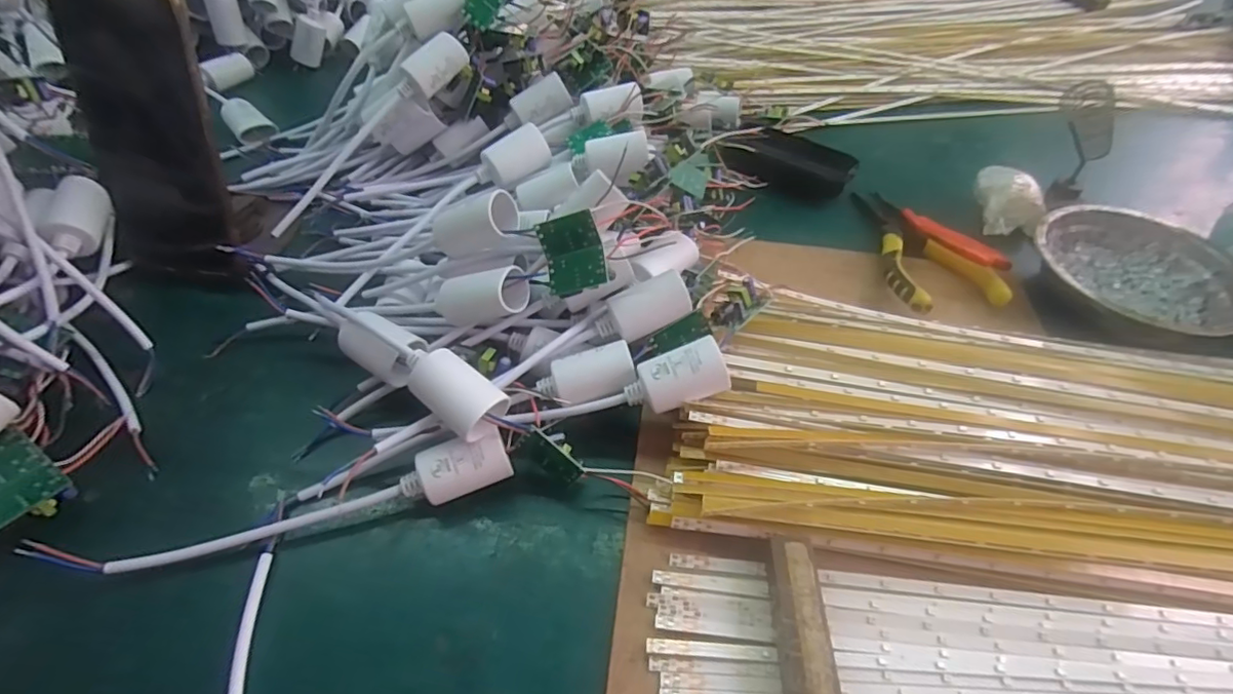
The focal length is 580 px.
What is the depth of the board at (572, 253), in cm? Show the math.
Edges: (564, 215), (582, 291)
True span: about 4.2 cm
Apparent span = sqrt((582 - 564)^2 + (291 - 215)^2) = 78 px
Depth = focal length * true span / apparent span = 580 * 4.2 / 78 = 31.2 cm
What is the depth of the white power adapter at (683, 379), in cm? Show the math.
Edges: (640, 394), (725, 361)
True span: about 4.7 cm
Apparent span = sqrt((725 - 640)^2 + (394 - 361)^2) = 91 px
Depth = focal length * true span / apparent span = 580 * 4.7 / 91 = 30.0 cm
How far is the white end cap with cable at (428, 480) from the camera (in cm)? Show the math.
Edges: (57, 563), (510, 457)
True span: about 22.3 cm
Apparent span = sqrt((510 - 57)^2 + (563 - 457)^2) = 465 px
Depth = focal length * true span / apparent span = 580 * 22.3 / 465 = 27.8 cm
